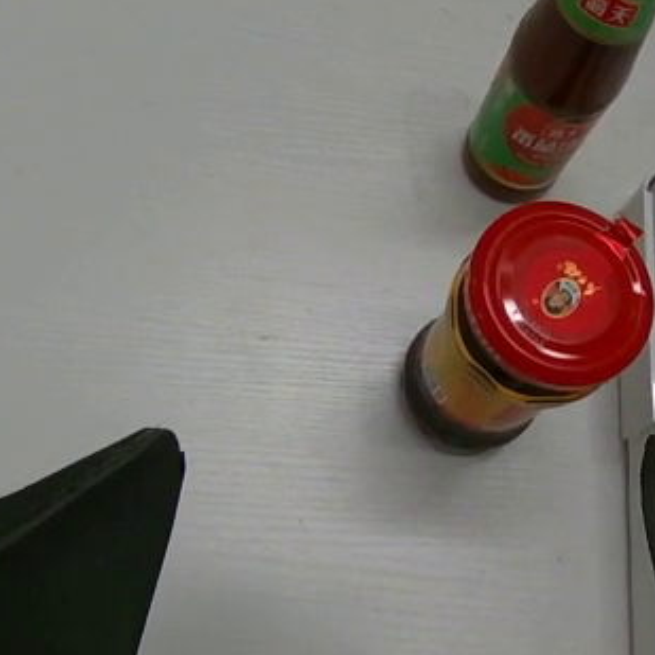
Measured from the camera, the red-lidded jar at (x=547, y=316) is 27.2 cm away.
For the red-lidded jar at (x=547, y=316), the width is 5.9 cm.
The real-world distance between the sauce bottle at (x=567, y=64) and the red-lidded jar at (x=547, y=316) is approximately 12.5 cm.
